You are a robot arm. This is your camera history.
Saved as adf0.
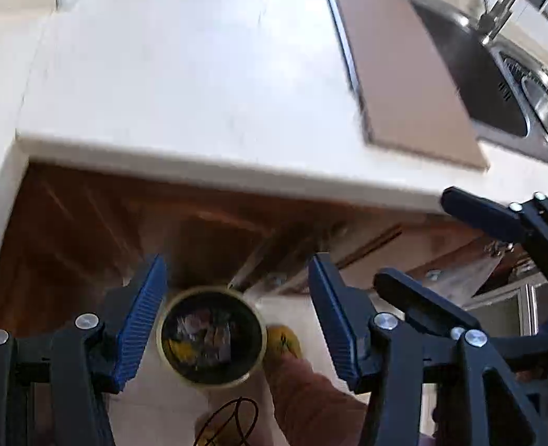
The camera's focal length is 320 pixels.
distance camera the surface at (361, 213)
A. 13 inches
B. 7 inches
A
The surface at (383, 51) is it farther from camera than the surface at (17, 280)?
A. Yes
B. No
A
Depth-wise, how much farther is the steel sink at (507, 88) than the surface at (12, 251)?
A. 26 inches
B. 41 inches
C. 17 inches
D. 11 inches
D
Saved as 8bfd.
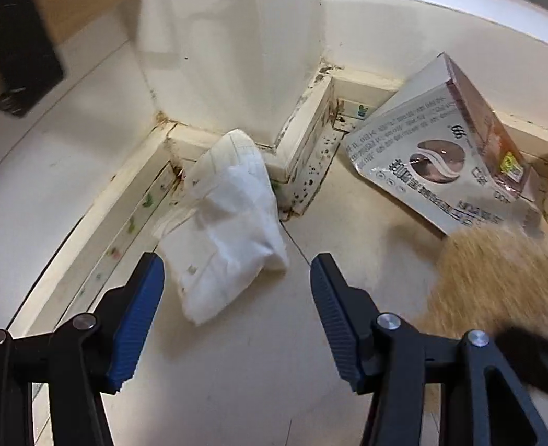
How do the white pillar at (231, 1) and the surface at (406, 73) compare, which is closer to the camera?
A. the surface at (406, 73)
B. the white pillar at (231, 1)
B
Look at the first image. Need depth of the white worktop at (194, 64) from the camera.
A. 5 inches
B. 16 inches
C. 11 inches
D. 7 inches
C
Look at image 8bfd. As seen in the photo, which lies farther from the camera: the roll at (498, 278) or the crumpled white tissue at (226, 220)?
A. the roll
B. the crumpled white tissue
B
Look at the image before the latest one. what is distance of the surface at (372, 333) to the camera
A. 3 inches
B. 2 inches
A
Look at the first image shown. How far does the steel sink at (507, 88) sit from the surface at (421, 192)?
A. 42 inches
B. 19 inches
B
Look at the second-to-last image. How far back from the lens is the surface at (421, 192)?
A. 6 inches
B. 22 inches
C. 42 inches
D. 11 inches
D
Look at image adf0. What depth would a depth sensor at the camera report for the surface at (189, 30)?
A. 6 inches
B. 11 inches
B
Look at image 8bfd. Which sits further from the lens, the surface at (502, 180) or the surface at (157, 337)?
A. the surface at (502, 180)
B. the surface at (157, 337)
A
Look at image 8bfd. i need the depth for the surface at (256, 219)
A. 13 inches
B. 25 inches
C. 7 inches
C
